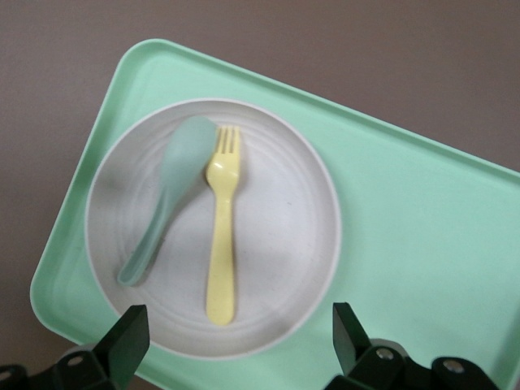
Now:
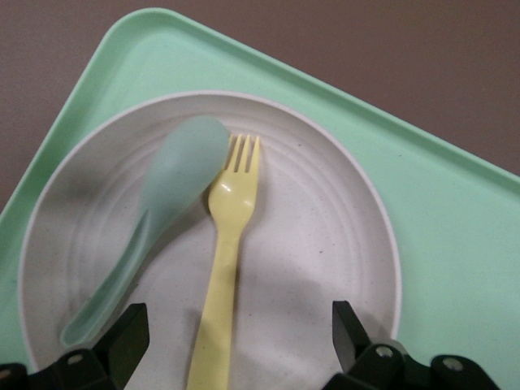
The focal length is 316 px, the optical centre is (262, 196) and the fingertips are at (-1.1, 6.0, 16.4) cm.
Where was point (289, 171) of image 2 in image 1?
[262, 148]
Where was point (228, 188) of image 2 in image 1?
[219, 165]
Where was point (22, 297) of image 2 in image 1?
[89, 253]
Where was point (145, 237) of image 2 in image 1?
[165, 206]
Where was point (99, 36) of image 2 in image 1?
[114, 63]
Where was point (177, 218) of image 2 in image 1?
[186, 190]
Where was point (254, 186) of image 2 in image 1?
[238, 162]
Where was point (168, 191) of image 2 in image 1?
[178, 171]
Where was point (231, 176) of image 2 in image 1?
[221, 157]
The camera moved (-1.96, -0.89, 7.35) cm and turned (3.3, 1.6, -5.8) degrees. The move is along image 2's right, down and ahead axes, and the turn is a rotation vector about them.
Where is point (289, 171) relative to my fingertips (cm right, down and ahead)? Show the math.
In image 1: (262, 148)
Lens distortion: small
Without the rotation = (262, 148) rotated by (-3.3, -1.6, 5.8) degrees = (257, 166)
Disparity in x = 257 - 289 = -32 px
Pixels from centre = 257 - 262 = -5 px
Depth = (focal length · move right - pixels from centre · move ahead) / disparity = (316 · (-1.96) - (-5) · 7.35) / (-32) = (-619.36 - (-36.75)) / (-32) = -582.61 / (-32) = 18.2 cm
Right of the camera = (x - centre x) · depth / focal length = (289 - 262) · 18.2 / 316 = 1.6 cm
Down from the camera = (y - centre y) · depth / focal length = (171 - 196) · 18.2 / 316 = -1.4 cm
From the fingertips = (right, down, depth) - fingertips = (1.6, -1.4, 18.2) - (-1.1, 6.0, 16.4) = (2.7, -7.4, 1.8) cm
Between the fingers? no
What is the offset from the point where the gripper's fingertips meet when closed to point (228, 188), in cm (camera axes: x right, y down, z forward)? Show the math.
In image 1: (219, 165)
Lens distortion: small
Without the rotation = (219, 165) rotated by (-3.3, -1.6, 5.8) degrees = (213, 179)
Disparity in x = 213 - 228 = -15 px
Pixels from centre = 213 - 262 = -49 px
Depth = (focal length · move right - pixels from centre · move ahead) / disparity = (316 · (-1.96) - (-49) · 7.35) / (-15) = (-619.36 - (-360.15)) / (-15) = -259.21 / (-15) = 17.3 cm
Right of the camera = (x - centre x) · depth / focal length = (228 - 262) · 17.3 / 316 = -1.9 cm
Down from the camera = (y - centre y) · depth / focal length = (188 - 196) · 17.3 / 316 = -0.4 cm
From the fingertips = (right, down, depth) - fingertips = (-1.9, -0.4, 17.3) - (-1.1, 6.0, 16.4) = (-0.8, -6.4, 0.9) cm
Between the fingers? no
